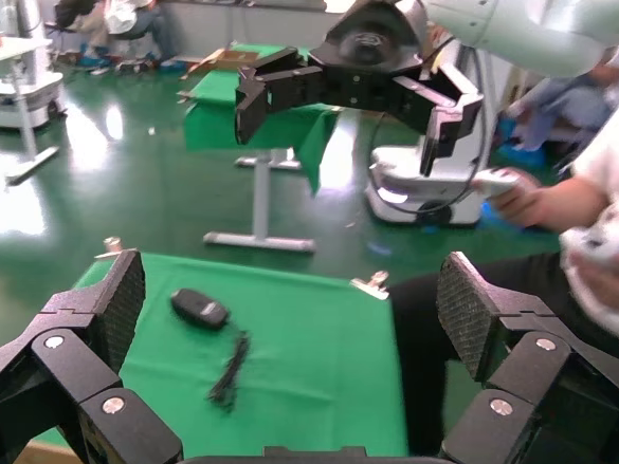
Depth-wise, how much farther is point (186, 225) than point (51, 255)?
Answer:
Roughly 1.2 ft.
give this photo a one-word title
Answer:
robotics
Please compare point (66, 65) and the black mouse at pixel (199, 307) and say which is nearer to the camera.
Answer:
The black mouse at pixel (199, 307).
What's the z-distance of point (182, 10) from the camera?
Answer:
Roughly 17.4 ft.
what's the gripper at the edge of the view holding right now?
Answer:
nothing, it's empty
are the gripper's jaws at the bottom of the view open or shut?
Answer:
they're wide open, with a big gap between them.
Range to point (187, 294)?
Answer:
Roughly 2.6 ft.
